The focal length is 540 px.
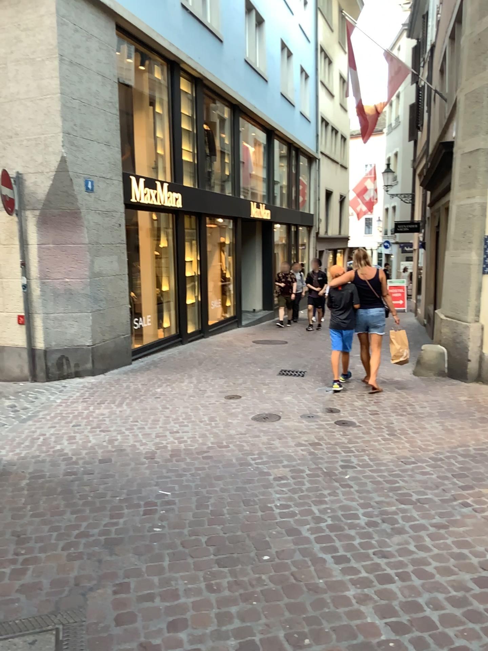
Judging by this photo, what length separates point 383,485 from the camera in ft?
11.3

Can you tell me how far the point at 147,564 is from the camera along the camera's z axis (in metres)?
2.53

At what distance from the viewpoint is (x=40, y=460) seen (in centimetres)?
397

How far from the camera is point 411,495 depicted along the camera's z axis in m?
3.28

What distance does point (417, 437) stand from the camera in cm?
441

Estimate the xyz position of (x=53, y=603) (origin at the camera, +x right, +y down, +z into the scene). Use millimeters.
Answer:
(-791, 1185, 2250)

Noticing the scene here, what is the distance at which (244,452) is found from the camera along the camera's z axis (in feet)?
13.5

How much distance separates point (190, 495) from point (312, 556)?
3.21 ft

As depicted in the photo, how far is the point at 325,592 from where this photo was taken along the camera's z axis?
7.54 ft

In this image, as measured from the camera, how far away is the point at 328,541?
2.73 meters

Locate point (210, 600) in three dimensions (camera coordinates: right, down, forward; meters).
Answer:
(-0.13, 1.18, 2.26)

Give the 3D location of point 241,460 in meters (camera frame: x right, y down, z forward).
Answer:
(-0.01, 1.04, 3.94)

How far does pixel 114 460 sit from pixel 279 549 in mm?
1703

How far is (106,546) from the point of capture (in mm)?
2697

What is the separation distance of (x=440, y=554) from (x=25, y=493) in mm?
2440
